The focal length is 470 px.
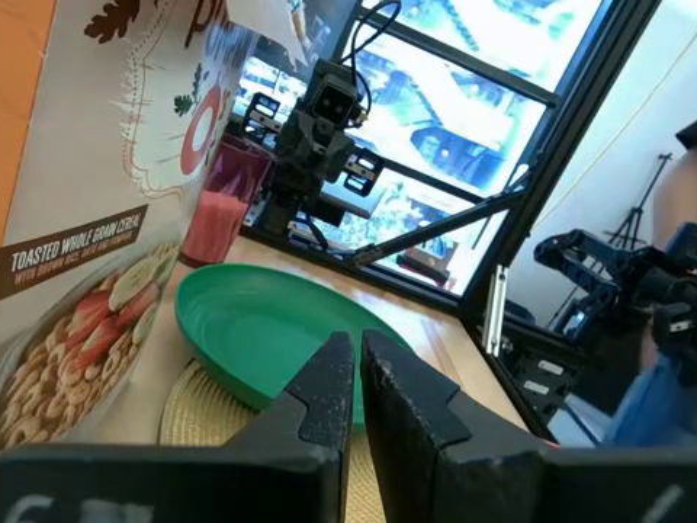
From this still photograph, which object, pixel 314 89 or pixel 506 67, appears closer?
pixel 314 89

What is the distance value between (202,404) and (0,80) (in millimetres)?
292

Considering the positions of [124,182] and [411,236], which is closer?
[124,182]

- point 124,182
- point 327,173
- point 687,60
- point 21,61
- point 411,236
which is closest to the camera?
point 21,61

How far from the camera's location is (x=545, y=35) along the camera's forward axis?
3.109 meters

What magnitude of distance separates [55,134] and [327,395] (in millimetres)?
100

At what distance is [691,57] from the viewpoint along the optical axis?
9.564 ft

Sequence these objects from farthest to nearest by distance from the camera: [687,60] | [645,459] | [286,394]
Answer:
[687,60]
[286,394]
[645,459]

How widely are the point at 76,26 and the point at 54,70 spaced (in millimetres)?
12

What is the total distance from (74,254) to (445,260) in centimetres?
75.4

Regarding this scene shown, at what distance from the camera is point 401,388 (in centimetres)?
7.5

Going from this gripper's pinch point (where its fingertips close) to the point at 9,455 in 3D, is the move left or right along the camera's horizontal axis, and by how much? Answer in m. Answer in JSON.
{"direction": "left", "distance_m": 0.026}

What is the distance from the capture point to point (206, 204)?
0.540 metres

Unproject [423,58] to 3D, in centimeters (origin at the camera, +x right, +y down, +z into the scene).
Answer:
(47.2, -130.3, 307.9)

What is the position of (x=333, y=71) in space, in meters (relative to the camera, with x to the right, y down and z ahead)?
(-0.021, -0.244, 0.607)

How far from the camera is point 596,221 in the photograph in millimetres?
3476

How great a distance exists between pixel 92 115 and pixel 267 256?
0.592m

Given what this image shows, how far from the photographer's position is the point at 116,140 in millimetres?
144

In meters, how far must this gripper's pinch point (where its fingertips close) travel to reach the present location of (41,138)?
0.093

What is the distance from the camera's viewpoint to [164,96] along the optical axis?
161 mm

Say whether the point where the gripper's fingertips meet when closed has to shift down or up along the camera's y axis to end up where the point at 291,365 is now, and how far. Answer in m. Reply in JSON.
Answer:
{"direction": "down", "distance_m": 0.077}

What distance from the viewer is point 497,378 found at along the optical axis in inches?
26.79

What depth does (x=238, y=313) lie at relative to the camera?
0.469m

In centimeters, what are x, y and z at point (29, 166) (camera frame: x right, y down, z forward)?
(-8.1, -2.4, 11.2)

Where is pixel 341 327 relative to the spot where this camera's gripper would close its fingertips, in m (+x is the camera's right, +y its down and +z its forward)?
(-0.010, 0.056, 0.431)

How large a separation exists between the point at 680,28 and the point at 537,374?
2986 mm

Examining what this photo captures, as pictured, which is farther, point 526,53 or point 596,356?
point 526,53
